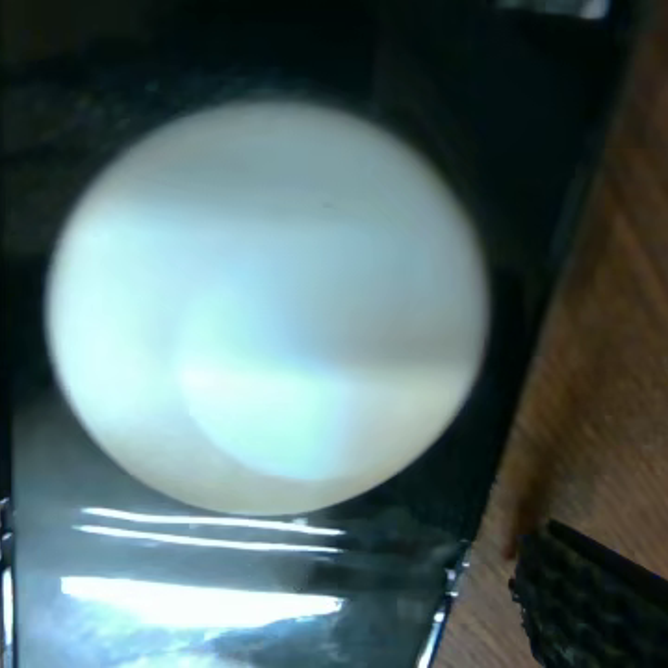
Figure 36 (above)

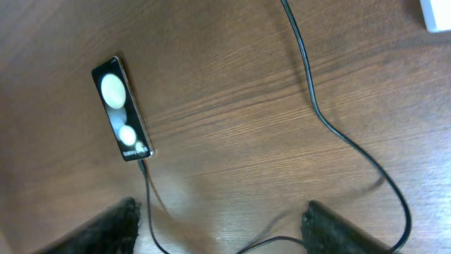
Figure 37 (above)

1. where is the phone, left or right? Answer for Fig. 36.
Left
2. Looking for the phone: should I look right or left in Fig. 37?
Left
